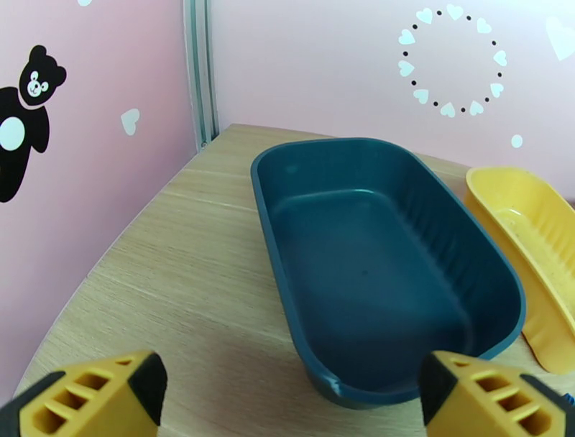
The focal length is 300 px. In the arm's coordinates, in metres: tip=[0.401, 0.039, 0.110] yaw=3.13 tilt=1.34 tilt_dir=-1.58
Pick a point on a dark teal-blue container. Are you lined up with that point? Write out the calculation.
Dark teal-blue container: at (390, 275)
Where the gripper would land if lowered vertically: (291, 426)
Offset right in the picture: about 0.087 m
Offset up in the picture: about 0.122 m
Picture right, in the arm's axes = (cos(yaw), sin(yaw)) = (cos(3.13), sin(3.13)) = (-1.000, 0.012)
Picture up, in the arm's axes = (-sin(yaw), cos(yaw)) = (-0.012, -1.000)
Move = offset right * picture right + offset up * picture up = 0.087 * (-1.000, 0.012) + 0.122 * (-0.012, -1.000) = (-0.088, -0.121) m
New position = tip + move = (0.401, 0.039) + (-0.088, -0.121) = (0.313, -0.082) m
Length of the move = sqrt((-0.088)^2 + (-0.121)^2) = 0.150 m
Lined up (within 0.02 m)? 0.150 >= 0.02, so no
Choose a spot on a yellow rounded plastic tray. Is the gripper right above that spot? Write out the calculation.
Yellow rounded plastic tray: at (520, 210)
Where the gripper would land if lowered vertically: (291, 426)
Offset right in the picture: about 0.305 m
Offset up in the picture: about 0.208 m
Picture right, in the arm's axes = (cos(yaw), sin(yaw)) = (cos(3.13), sin(3.13)) = (-1.000, 0.012)
Picture up, in the arm's axes = (-sin(yaw), cos(yaw)) = (-0.012, -1.000)
Move = offset right * picture right + offset up * picture up = 0.305 * (-1.000, 0.012) + 0.208 * (-0.012, -1.000) = (-0.307, -0.204) m
New position = tip + move = (0.401, 0.039) + (-0.307, -0.204) = (0.094, -0.165) m
Length of the move = sqrt((-0.307)^2 + (-0.204)^2) = 0.369 m
Lined up (within 0.02 m)? 0.369 >= 0.02, so no
